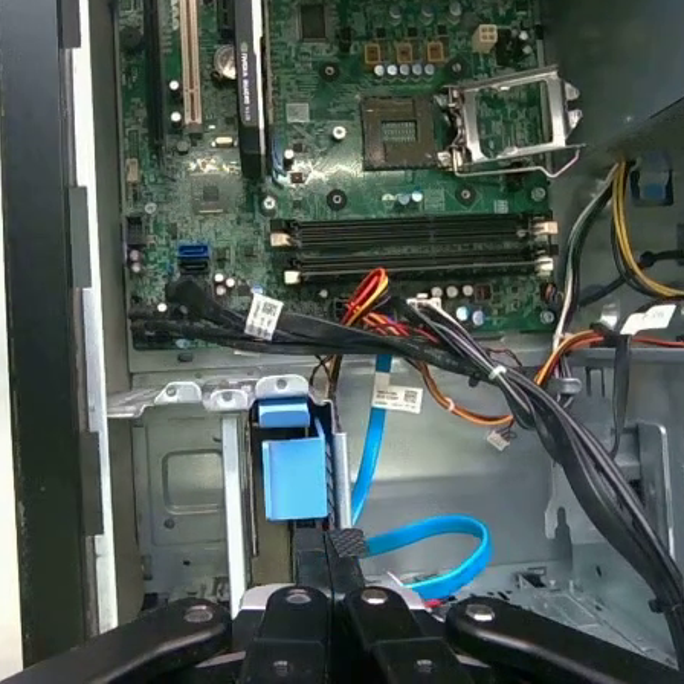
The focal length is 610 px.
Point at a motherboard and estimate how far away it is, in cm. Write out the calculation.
Position in the image: (301, 130)
Edges: (122, 141), (550, 141)
Span in pixels = 550 - 122 = 428 px
Actual span: about 24.2 cm
Depth = focal length * actual span / span in pixels = 610 * 24.2 / 428 = 34.5 cm
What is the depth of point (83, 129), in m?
0.189
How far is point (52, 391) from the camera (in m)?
0.179
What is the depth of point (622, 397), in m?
0.276
